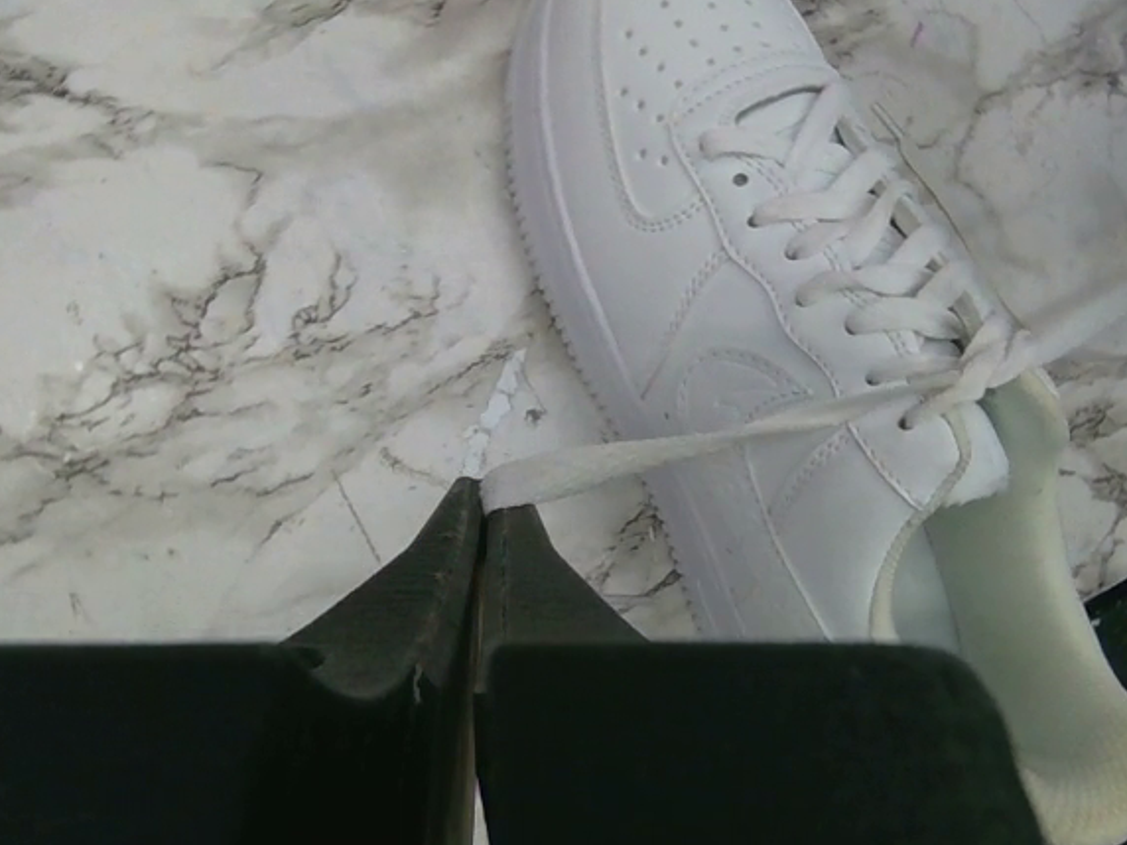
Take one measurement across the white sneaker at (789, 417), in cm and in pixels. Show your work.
Real span: about 11.2 cm
Endpoints: (648, 485), (1004, 315)
Apparent span = sqrt((1004 - 648)^2 + (485 - 315)^2) = 395 px
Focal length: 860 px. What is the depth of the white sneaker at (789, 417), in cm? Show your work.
Distance from the camera = focal length * real span / apparent span = 860 * 11.2 / 395 = 24.4 cm
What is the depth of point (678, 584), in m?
0.29
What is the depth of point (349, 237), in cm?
27.3
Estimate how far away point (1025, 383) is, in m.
0.20
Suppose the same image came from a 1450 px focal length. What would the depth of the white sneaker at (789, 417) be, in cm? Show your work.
Distance from the camera = focal length * real span / apparent span = 1450 * 11.2 / 395 = 41.1 cm
